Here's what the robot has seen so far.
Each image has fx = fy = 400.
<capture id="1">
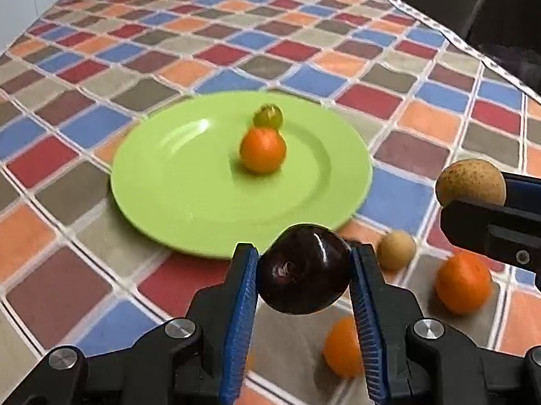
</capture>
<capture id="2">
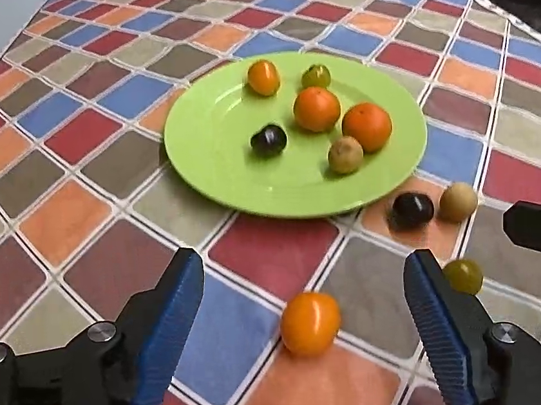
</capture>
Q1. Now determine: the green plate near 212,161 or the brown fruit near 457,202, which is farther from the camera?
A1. The green plate.

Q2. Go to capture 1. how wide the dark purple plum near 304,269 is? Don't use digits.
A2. Twenty-eight millimetres.

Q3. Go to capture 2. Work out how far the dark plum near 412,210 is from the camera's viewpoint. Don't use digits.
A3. Two hundred fifty-eight millimetres.

